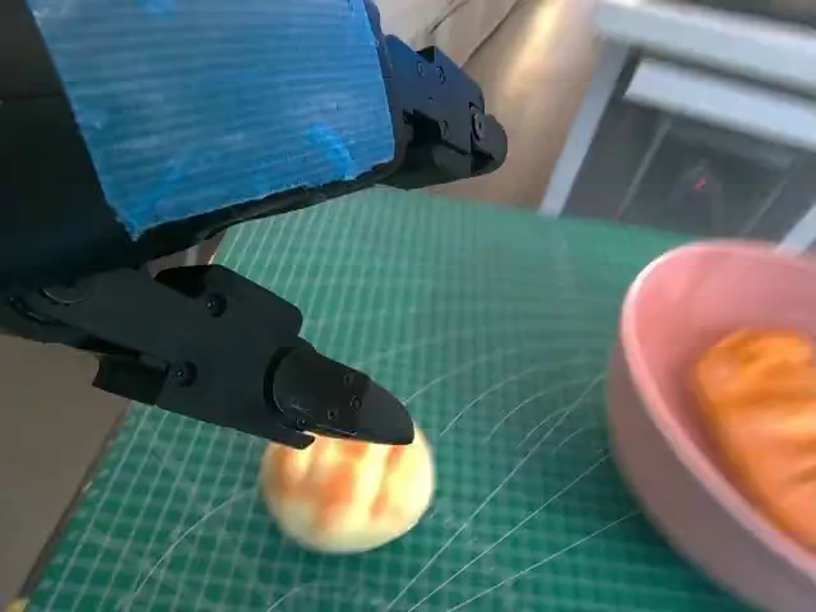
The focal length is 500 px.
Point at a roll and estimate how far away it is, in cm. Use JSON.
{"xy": [347, 490], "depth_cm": 20.3}
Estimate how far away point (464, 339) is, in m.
0.329
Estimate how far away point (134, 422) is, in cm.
25.8
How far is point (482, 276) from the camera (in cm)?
37.4
